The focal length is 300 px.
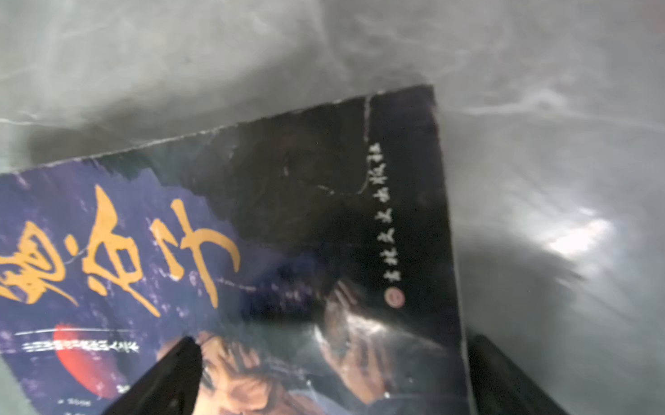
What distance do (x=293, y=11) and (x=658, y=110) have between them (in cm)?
10.1

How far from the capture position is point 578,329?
0.088 meters

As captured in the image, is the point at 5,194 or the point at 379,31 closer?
the point at 379,31

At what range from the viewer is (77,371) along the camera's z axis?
132mm

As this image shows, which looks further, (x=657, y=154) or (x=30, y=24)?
(x=30, y=24)

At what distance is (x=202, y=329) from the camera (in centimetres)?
10.7

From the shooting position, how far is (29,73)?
142 mm

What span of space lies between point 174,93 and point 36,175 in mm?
53

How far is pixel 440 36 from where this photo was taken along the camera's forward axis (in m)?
0.082

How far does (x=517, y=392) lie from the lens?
0.246ft

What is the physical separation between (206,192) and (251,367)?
5.7 cm

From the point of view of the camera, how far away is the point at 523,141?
82 mm

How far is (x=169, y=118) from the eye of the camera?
12.0cm

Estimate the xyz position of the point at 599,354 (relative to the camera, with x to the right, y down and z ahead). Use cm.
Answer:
(7.3, 3.8, 8.8)

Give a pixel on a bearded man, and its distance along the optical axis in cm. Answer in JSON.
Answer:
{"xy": [244, 390], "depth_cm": 11.0}

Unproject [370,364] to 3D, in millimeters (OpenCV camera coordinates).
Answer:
(11, 42, 93)

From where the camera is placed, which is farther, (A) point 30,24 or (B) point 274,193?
(A) point 30,24

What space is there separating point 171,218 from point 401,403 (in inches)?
3.40
